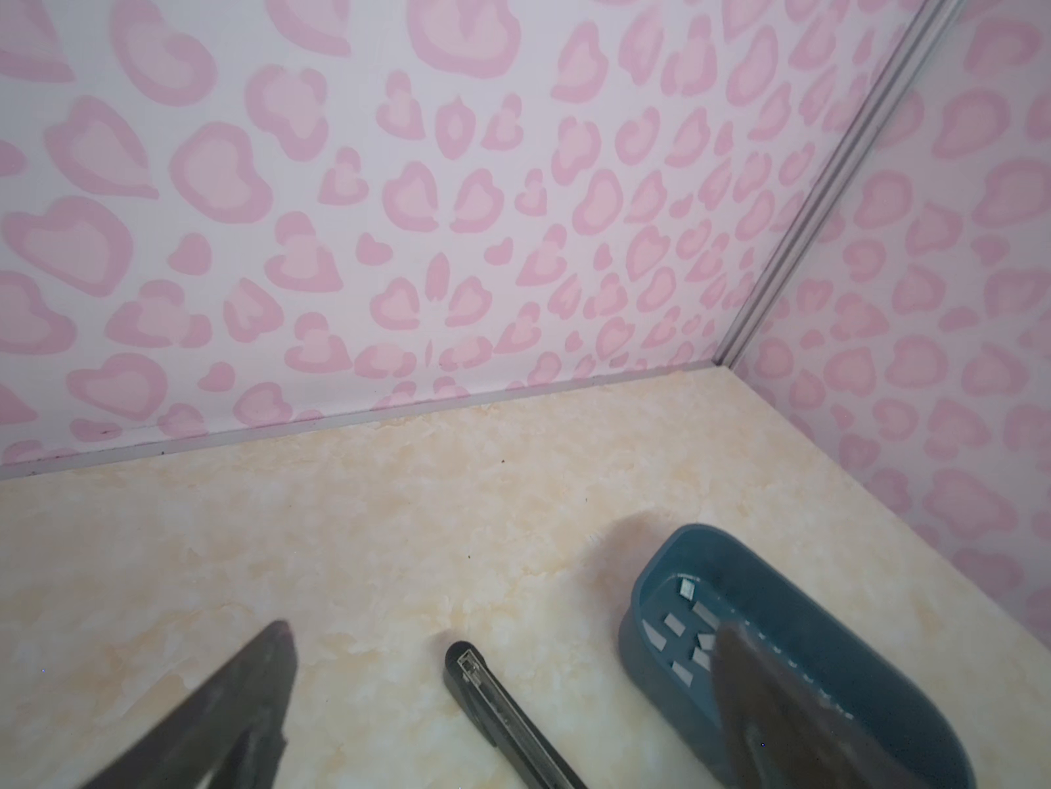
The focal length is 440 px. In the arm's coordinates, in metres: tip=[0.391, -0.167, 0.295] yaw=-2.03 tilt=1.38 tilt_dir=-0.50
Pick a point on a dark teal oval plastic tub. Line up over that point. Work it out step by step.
Dark teal oval plastic tub: at (740, 587)
Going straight down, the gripper lands: below the picture
Gap right in the picture ≈ 0.300 m
Gap up in the picture ≈ 0.186 m
Picture right, in the arm's axes = (cos(yaw), sin(yaw)) = (cos(-2.03), sin(-2.03)) = (-0.443, -0.896)
Picture up, in the arm's axes = (-sin(yaw), cos(yaw)) = (0.896, -0.443)
Move = gap right · picture right + gap up · picture up = 0.300 · (-0.443, -0.896) + 0.186 · (0.896, -0.443) = (0.034, -0.351) m
Goal = tip + move = (0.391, -0.167) + (0.034, -0.351) = (0.425, -0.518) m
Length of the move = √(0.034² + (-0.351)²) = 0.353 m
Lined up to begin with (within 0.02 m)? 0.353 ≥ 0.02, so no
